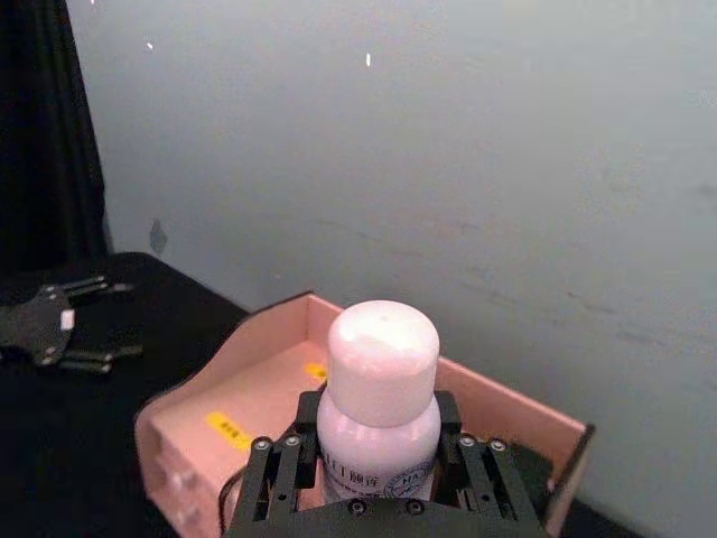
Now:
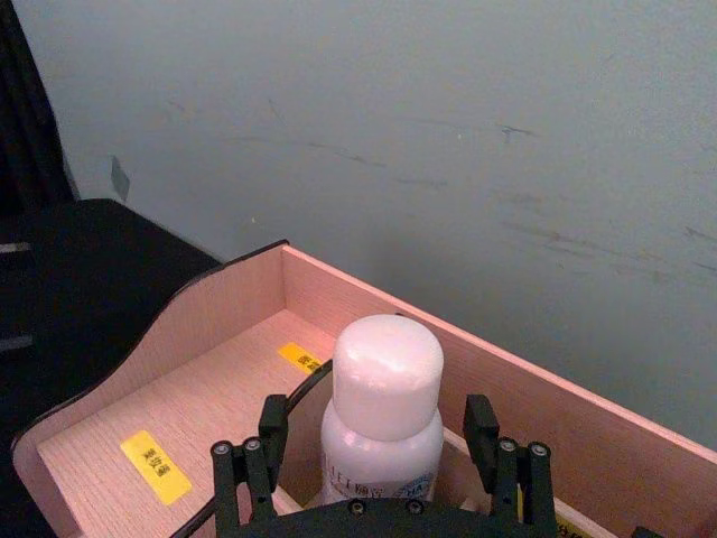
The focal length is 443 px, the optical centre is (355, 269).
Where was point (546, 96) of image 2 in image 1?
[484, 207]
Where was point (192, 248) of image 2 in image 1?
[218, 297]
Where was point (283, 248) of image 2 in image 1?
[310, 296]
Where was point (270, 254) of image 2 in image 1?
[300, 300]
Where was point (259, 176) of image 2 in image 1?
[284, 243]
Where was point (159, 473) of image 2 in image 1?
[232, 435]
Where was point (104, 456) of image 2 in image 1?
[195, 425]
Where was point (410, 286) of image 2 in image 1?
hidden
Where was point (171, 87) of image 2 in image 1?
[219, 173]
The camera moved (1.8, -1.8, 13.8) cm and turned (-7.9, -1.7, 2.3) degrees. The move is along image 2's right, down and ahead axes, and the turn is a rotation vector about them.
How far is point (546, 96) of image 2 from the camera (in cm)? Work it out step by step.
In image 1: (484, 207)
Lens distortion: small
With the camera's turn undone = (484, 207) rotated by (7.9, 1.7, -2.3) degrees = (499, 137)
Parallax in x = 499 - 546 = -47 px
Pixels from centre = 499 - 355 = 144 px
Depth = (focal length × move right - pixels from centre × move ahead) / parallax = (443 × 1.8 - 144 × 13.8) / (-47) = (797.4 - 1987.2) / (-47) = -1189.8 / (-47) = 25.3 cm
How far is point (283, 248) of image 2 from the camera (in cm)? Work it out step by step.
In image 1: (310, 296)
Lens distortion: small
With the camera's turn undone = (310, 296) rotated by (7.9, 1.7, -2.3) degrees = (323, 236)
Parallax in x = 323 - 283 = 40 px
Pixels from centre = 323 - 355 = -32 px
Depth = (focal length × move right - pixels from centre × move ahead) / parallax = (443 × 1.8 - (-32) × 13.8) / 40 = (797.4 - (-441.6)) / 40 = 1239 / 40 = 31.0 cm
